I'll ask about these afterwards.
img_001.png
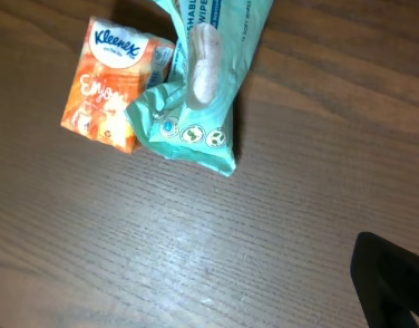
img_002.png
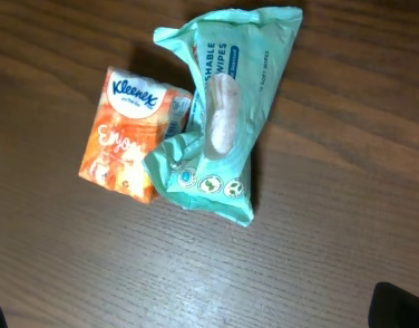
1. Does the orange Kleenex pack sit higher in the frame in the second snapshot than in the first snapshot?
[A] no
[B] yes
A
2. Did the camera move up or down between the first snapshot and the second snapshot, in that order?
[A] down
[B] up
B
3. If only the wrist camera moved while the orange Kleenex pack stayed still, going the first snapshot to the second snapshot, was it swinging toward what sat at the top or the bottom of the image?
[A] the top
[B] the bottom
A
